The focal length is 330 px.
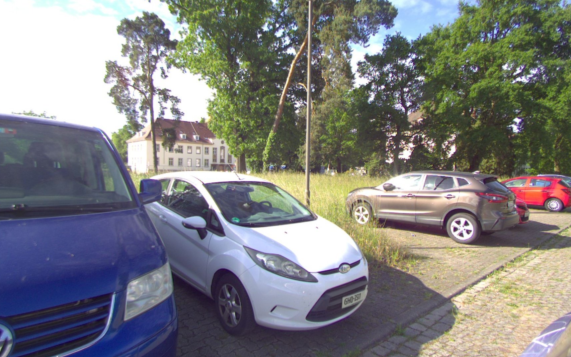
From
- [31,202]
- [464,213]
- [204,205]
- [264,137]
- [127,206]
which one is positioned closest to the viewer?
[31,202]

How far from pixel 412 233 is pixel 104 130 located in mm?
7453

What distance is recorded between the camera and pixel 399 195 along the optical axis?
8.60 m

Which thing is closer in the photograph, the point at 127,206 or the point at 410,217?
the point at 127,206

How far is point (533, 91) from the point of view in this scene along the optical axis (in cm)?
4631

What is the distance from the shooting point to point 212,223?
550 centimetres

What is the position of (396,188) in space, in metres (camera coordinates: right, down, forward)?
(2.93, 0.26, 8.78)

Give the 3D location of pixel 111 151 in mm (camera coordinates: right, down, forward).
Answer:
(-1395, -206, 2603)

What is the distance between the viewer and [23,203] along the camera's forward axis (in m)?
1.82

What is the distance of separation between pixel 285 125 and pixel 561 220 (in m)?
25.2

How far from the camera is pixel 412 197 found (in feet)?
27.3

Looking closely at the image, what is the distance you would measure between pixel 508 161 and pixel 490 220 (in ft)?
197

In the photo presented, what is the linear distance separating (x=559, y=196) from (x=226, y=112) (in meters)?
28.1

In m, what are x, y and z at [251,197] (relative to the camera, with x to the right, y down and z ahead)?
(-0.55, 0.29, 5.33)

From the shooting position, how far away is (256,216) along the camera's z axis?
3876 mm

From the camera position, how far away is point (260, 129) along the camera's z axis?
36.4 m

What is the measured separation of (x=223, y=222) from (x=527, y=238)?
7.46 m

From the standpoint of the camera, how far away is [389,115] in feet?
123

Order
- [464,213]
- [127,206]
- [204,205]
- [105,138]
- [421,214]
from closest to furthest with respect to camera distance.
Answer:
[127,206] < [105,138] < [204,205] < [464,213] < [421,214]

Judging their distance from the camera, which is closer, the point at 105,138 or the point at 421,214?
the point at 105,138

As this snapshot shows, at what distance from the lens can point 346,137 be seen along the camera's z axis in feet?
207

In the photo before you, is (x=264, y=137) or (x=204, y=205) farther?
(x=264, y=137)

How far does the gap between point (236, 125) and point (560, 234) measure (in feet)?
97.9
